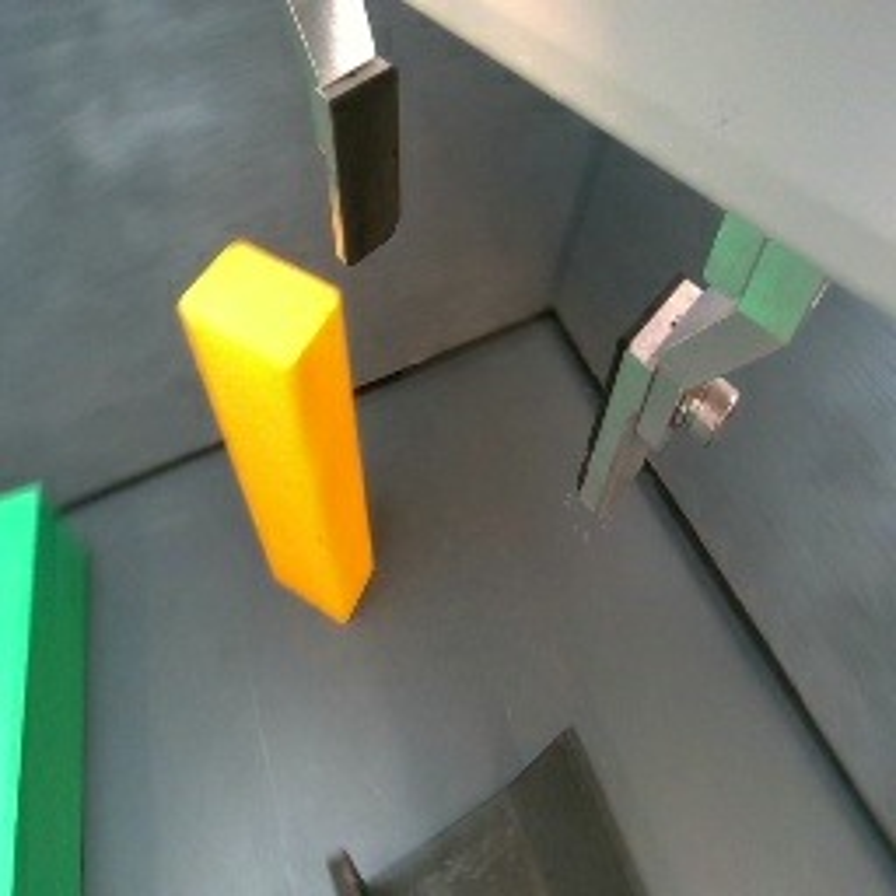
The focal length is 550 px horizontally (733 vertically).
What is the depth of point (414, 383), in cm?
37.9
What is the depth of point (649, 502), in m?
0.336
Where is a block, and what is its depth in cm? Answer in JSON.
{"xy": [267, 337], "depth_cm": 18.3}
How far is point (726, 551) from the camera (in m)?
0.301
